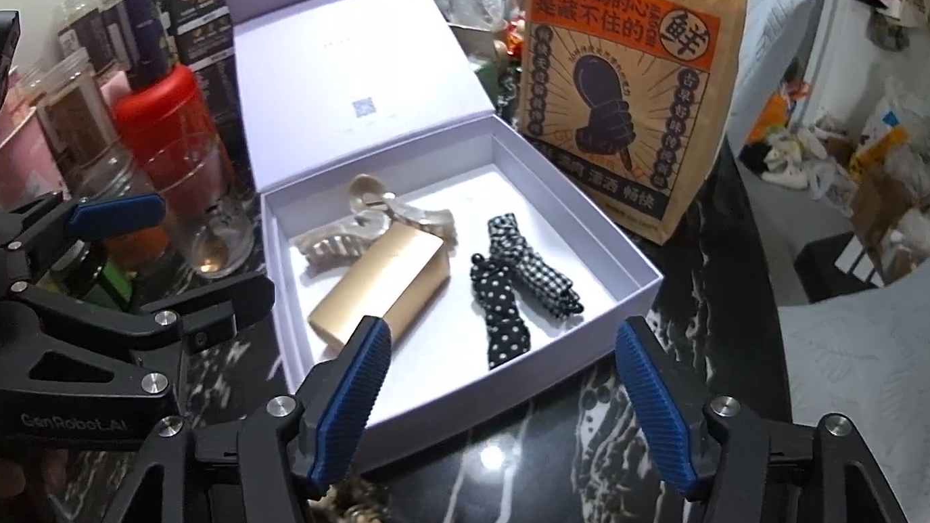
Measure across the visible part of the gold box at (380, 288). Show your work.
Real span ≈ 5.5 cm
Edge pixels: (353, 264), (414, 318)
Span in the image = √((414 - 353)² + (318 - 264)²) = 81 px
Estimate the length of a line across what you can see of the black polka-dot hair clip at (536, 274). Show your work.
Real span ≈ 9.2 cm
Edge pixels: (489, 220), (572, 315)
Span in the image = √((572 - 489)² + (315 - 220)²) = 126 px
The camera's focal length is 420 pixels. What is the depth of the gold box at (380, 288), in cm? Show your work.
Depth = focal length · real span / span in the image = 420 · 5.5 / 81 = 28.5 cm
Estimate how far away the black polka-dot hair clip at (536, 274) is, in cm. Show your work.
Depth = focal length · real span / span in the image = 420 · 9.2 / 126 = 30.7 cm
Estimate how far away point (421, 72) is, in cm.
37.2
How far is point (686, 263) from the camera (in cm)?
31.4
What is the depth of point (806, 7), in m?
0.377
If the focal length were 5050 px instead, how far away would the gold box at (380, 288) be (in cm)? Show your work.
Depth = focal length · real span / span in the image = 5050 · 5.5 / 81 = 342.9 cm
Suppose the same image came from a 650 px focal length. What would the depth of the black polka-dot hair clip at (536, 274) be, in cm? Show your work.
Depth = focal length · real span / span in the image = 650 · 9.2 / 126 = 47.5 cm
